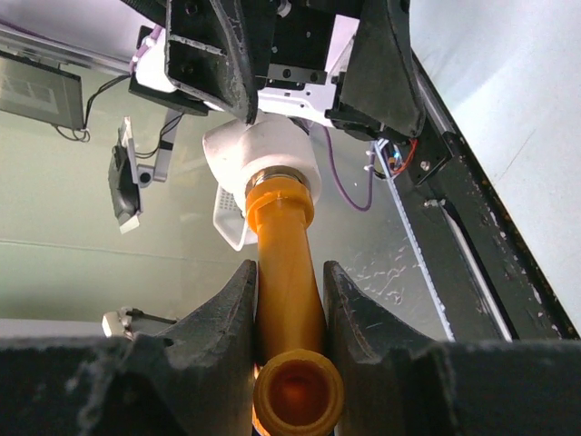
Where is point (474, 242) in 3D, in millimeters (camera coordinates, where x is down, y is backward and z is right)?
(31, -482, 228)

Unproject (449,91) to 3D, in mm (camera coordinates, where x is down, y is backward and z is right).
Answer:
(-182, -558, 229)

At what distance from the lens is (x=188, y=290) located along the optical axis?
1911 millimetres

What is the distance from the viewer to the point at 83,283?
1713 mm

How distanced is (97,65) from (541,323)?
84.1cm

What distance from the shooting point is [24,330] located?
5.795 feet

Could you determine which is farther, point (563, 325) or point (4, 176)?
point (4, 176)

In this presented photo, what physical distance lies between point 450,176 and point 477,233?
0.301ft

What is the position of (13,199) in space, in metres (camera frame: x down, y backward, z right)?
(-0.065, -1.361, -0.968)

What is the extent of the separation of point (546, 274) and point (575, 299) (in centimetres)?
3.5

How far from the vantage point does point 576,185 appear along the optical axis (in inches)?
15.23

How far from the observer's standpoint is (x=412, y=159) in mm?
591

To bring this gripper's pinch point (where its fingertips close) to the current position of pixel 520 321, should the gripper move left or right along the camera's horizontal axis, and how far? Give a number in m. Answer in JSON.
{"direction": "right", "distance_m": 0.247}

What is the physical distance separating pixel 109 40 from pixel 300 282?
0.803 metres

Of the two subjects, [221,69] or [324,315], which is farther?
[221,69]

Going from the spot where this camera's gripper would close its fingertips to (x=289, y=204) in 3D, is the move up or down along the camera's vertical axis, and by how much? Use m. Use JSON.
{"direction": "up", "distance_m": 0.023}

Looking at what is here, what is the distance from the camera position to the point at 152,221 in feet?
5.154

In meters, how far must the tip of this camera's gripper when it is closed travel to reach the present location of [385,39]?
0.149

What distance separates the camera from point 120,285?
1778 millimetres

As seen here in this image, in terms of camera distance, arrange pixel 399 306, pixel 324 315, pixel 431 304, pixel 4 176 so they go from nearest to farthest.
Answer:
pixel 324 315 < pixel 431 304 < pixel 399 306 < pixel 4 176

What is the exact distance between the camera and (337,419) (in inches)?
3.49

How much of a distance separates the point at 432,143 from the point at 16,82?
27.84 inches

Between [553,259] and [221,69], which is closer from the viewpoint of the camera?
[221,69]

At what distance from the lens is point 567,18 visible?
41.9cm

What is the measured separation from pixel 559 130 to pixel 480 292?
0.652 ft

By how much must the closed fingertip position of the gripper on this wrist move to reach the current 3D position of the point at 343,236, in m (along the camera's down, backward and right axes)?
(0.017, -0.588, 0.099)

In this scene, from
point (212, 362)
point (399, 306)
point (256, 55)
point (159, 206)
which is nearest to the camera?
point (212, 362)
